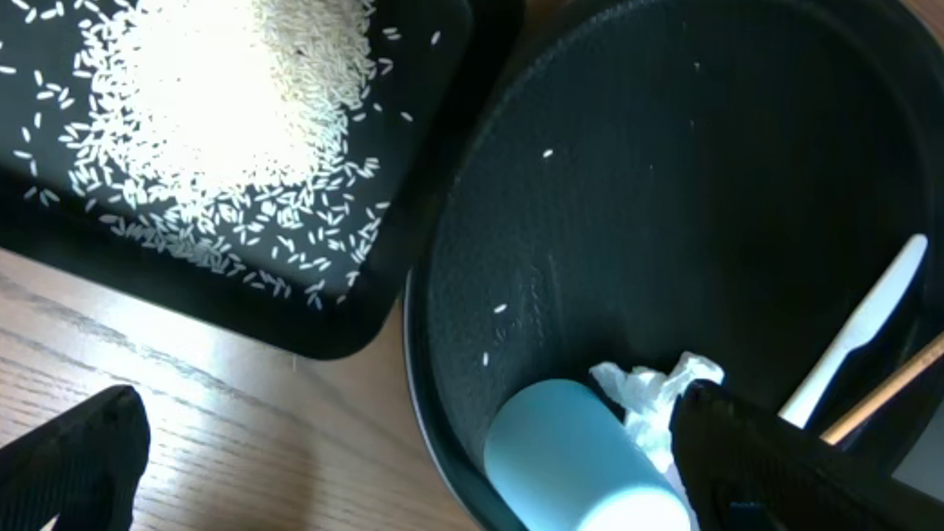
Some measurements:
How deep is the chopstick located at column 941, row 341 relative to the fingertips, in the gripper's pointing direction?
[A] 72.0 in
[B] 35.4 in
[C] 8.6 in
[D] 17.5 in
[C] 8.6 in

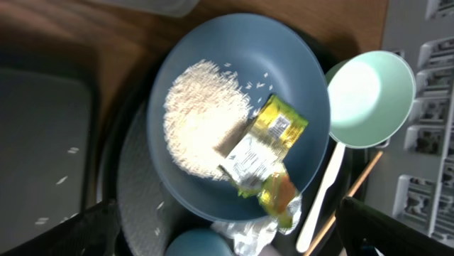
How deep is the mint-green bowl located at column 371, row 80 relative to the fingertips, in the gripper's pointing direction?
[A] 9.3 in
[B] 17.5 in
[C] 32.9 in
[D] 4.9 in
[A] 9.3 in

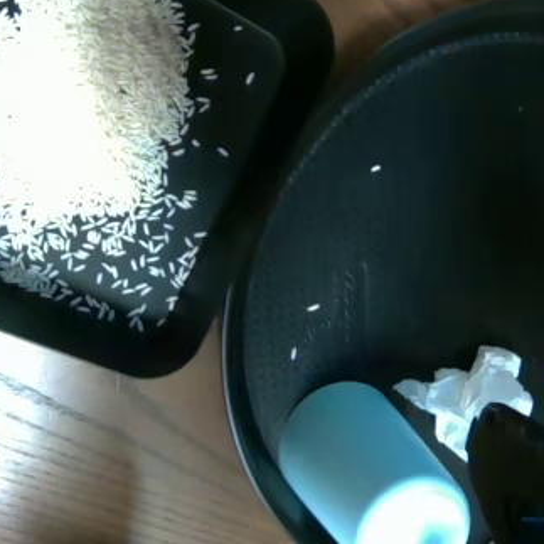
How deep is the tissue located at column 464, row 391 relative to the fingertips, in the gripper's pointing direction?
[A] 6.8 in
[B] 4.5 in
[A] 6.8 in

